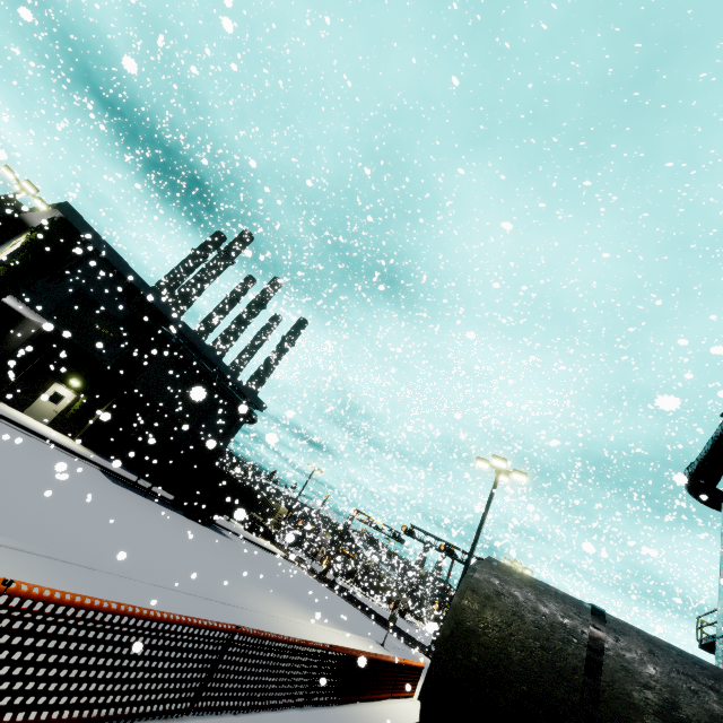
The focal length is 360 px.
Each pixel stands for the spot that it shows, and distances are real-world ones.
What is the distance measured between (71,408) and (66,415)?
1.68 feet

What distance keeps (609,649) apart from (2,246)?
3595cm

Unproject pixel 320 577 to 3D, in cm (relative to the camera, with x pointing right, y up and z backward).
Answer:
(-437, -2295, -3834)

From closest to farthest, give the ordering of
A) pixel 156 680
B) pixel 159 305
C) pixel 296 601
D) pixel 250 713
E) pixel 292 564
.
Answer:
pixel 156 680
pixel 250 713
pixel 296 601
pixel 159 305
pixel 292 564

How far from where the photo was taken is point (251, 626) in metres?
10.0

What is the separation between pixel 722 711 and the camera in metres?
2.87

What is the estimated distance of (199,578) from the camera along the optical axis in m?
12.5

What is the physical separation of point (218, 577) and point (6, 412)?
14.7 meters

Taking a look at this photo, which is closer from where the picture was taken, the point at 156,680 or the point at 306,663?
the point at 156,680

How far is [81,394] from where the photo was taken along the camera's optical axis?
22.4 meters

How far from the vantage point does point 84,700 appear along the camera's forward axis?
4.05 meters

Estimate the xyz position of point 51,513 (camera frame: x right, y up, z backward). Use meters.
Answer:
(-8.50, -4.17, -9.91)

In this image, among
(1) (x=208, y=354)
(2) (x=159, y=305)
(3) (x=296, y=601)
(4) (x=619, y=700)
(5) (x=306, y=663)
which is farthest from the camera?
(1) (x=208, y=354)

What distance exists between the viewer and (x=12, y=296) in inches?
811

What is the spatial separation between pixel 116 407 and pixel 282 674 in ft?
82.1

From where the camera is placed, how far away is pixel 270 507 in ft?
149

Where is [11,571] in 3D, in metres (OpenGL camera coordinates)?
(-5.44, -3.26, -5.63)

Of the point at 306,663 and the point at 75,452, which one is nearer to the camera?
the point at 306,663

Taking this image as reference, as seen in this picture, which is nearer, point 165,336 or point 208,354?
point 165,336

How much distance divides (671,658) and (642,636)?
0.26 metres

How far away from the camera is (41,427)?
21.1 meters

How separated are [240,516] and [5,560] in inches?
207

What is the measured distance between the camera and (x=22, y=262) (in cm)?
2020
